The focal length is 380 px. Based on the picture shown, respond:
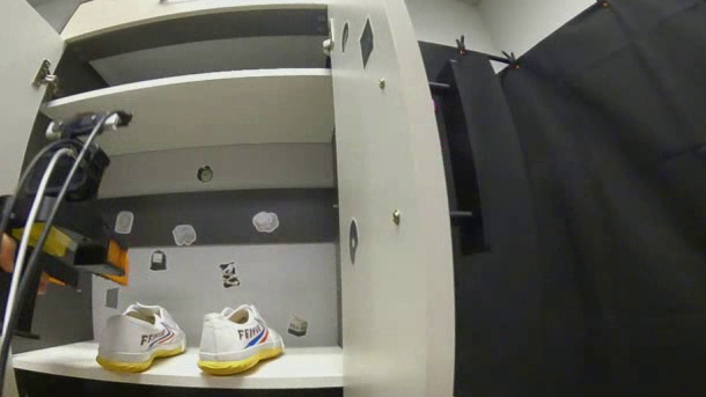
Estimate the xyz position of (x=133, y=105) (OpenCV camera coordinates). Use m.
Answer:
(-0.353, -0.196, 0.527)

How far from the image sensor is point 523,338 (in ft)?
3.01

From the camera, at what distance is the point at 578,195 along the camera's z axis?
1.01m

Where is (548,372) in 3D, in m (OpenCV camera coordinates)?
(0.613, 0.545, 0.888)

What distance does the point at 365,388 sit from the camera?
252 millimetres

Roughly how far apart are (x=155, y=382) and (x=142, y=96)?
0.48 metres

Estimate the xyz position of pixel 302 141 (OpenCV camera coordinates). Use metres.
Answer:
(-0.100, -0.135, 0.755)

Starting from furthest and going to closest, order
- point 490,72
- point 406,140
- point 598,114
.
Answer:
point 490,72 → point 598,114 → point 406,140

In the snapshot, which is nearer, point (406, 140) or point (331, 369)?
point (406, 140)

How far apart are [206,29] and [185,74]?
165 mm

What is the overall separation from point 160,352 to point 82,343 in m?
0.25

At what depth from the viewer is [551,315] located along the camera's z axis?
964mm

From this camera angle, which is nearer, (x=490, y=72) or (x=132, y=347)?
(x=132, y=347)

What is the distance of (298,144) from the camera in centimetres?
76.1

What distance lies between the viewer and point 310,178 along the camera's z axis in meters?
0.74

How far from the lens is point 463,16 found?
194.3 centimetres

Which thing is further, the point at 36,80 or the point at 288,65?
the point at 288,65

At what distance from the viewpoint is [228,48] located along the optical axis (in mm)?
645

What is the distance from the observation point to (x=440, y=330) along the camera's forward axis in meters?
0.15

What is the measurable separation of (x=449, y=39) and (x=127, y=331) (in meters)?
2.02

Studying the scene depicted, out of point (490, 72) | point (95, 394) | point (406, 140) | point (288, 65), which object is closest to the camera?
point (406, 140)

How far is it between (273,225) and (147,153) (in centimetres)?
33.3

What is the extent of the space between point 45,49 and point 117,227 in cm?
44.1
